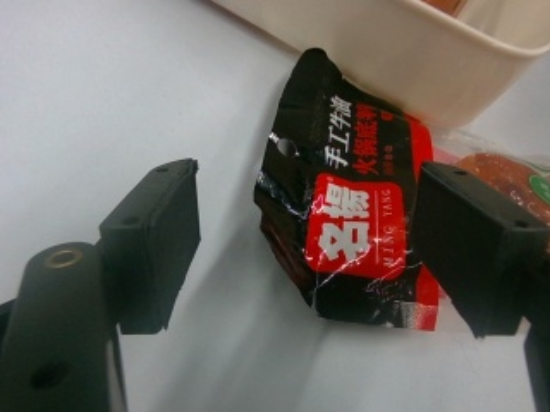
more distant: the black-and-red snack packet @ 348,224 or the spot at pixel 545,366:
The black-and-red snack packet @ 348,224
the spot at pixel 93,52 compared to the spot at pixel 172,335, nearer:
The spot at pixel 172,335
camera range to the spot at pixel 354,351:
0.117 meters
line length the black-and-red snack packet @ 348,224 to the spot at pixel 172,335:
0.066 meters
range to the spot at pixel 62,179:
0.126 meters
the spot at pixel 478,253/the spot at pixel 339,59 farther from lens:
The spot at pixel 339,59
